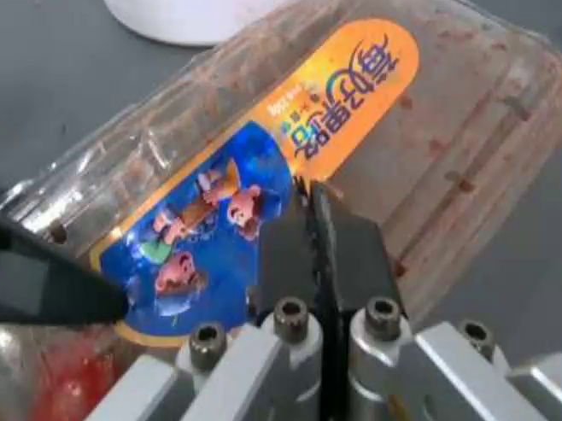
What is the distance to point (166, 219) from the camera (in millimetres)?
139

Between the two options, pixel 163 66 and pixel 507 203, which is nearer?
pixel 507 203

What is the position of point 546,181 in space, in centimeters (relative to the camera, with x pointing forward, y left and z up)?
(15.1, -9.7, 0.8)

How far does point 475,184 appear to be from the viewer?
0.152 meters

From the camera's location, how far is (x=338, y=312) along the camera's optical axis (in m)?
0.095

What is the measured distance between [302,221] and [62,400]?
0.082 metres

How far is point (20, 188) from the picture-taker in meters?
0.176

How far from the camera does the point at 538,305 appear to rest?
129 millimetres

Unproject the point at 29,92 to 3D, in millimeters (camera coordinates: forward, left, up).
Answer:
(211, 130, 46)

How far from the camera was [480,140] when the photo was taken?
0.161m

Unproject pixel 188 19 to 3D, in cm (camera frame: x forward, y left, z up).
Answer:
(20.9, 4.7, 7.3)

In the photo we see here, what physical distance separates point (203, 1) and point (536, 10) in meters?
0.170

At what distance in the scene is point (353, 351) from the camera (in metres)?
0.090

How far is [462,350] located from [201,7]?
0.580 feet

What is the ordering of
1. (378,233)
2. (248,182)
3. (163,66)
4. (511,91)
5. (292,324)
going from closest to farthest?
(292,324) → (378,233) → (248,182) → (511,91) → (163,66)

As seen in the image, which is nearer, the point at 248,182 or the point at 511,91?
the point at 248,182

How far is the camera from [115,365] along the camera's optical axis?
125mm

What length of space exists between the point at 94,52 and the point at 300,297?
0.591ft

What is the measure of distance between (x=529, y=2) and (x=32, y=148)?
25.5 cm

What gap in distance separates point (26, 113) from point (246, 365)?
0.611ft

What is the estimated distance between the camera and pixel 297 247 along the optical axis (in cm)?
11.4

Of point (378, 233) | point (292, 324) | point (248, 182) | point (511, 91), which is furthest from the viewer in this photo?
point (511, 91)
